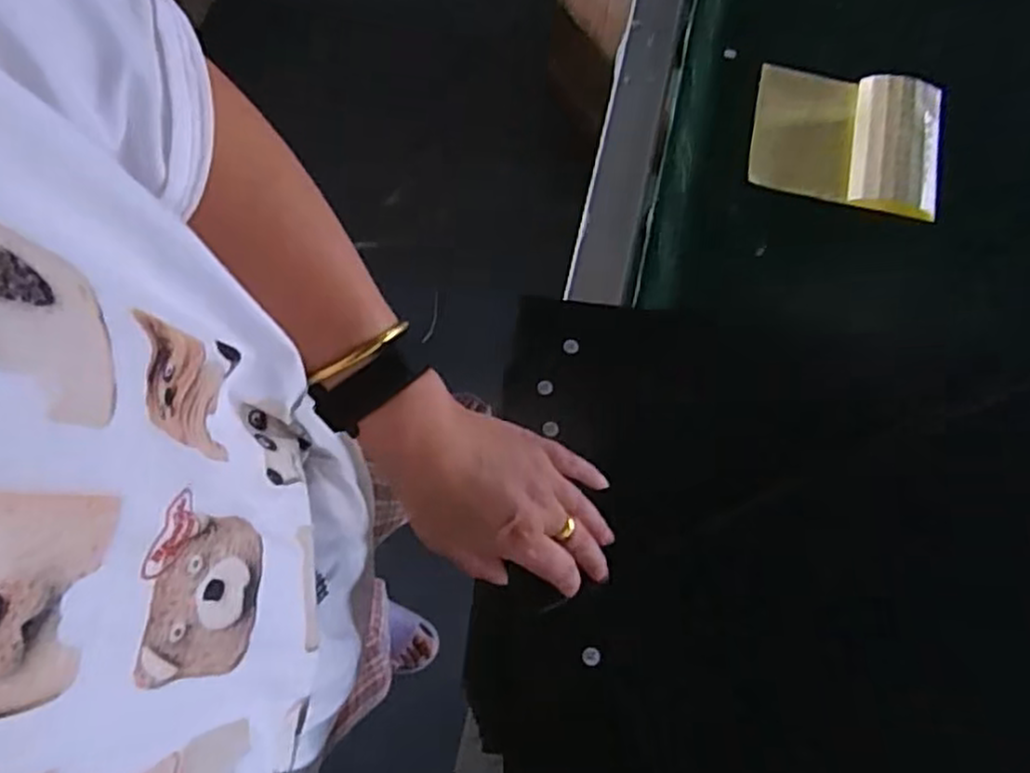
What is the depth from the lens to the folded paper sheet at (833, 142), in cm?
62.6
